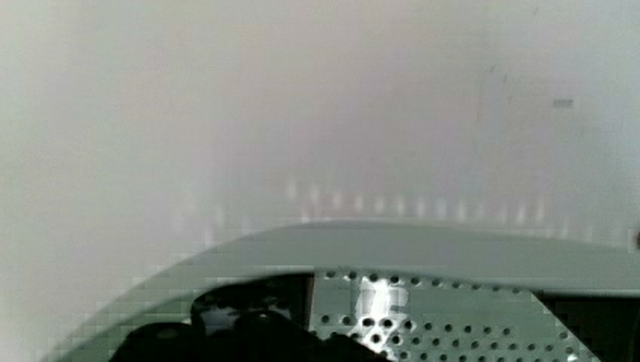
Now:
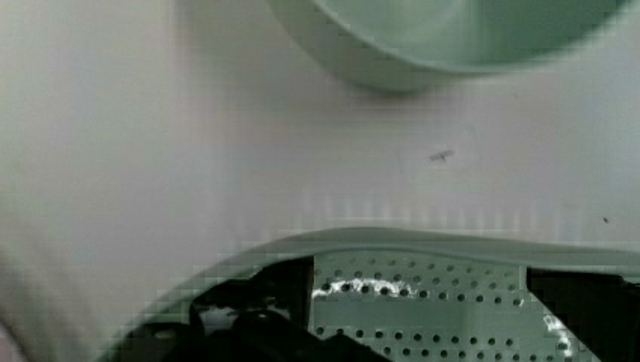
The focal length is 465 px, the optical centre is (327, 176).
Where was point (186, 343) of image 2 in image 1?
on the gripper
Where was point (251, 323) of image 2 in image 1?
on the gripper
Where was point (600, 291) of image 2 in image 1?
on the gripper
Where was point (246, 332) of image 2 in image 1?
on the gripper
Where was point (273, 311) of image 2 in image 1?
on the gripper
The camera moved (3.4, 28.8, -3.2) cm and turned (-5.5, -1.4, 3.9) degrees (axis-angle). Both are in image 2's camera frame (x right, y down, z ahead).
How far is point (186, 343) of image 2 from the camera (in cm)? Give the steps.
Match in image 1: it moves with the camera, so can't triangulate
Estimated depth ≈ 9.2 cm
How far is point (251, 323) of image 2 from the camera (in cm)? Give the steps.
Match in image 1: it moves with the camera, so can't triangulate
Estimated depth ≈ 10.1 cm
